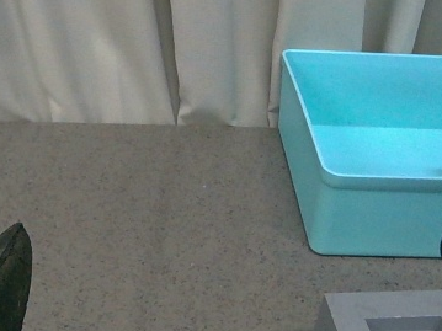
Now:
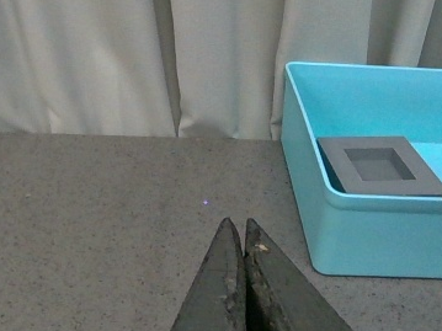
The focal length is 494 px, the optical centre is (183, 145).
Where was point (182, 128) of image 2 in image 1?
[181, 116]
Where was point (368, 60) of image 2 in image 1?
[364, 48]
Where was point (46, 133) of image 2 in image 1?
[47, 122]
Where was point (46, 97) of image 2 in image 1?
[47, 86]
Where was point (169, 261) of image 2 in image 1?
[169, 243]
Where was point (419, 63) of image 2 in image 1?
[413, 50]
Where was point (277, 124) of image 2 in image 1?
[275, 112]
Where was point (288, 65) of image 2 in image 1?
[285, 53]
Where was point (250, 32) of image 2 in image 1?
[247, 20]
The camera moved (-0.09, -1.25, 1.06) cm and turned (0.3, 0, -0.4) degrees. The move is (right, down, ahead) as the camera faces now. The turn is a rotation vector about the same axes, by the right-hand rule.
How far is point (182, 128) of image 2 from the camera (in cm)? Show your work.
In image 1: (181, 116)
Lens distortion: small
Without the rotation = (181, 116) rotated by (-0.3, 0, 0.4) degrees = (181, 119)
Parallax in y = 119 - 128 = -9 px, too small to triangulate
Depth by eye ≈ 61.2 cm
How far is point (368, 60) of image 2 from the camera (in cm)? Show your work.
In image 1: (364, 48)
Lens distortion: small
Without the rotation = (364, 48) rotated by (-0.3, 0, 0.4) degrees = (364, 52)
Parallax in y = 52 - 60 = -8 px, too small to triangulate
Depth by eye ≈ 58.7 cm
